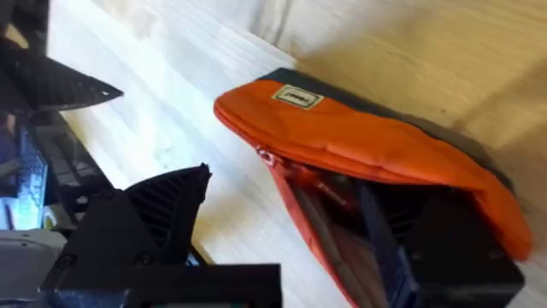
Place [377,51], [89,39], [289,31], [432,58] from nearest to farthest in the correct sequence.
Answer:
[432,58] < [377,51] < [289,31] < [89,39]

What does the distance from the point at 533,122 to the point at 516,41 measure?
52 millimetres

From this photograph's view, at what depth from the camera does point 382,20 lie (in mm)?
244

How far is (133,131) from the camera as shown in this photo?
1.650 feet

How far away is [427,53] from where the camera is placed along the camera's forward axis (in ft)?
0.74

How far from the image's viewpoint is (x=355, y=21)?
0.26m

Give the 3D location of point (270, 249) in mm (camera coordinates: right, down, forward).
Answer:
(-7, 110, 344)

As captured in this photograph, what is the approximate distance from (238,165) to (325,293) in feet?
0.53

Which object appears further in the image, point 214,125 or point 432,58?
point 214,125

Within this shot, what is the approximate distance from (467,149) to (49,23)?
0.81 meters

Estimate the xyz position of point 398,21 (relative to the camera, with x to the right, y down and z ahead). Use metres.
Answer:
(0.092, -0.097, 0.236)

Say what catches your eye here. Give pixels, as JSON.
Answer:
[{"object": "bag", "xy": [367, 140]}]

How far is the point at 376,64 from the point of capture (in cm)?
25.0

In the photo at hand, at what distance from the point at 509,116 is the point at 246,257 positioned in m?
0.29

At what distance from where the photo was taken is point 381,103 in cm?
25.1

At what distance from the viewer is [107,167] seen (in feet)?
1.90

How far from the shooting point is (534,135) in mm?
194

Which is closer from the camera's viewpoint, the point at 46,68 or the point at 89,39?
the point at 46,68
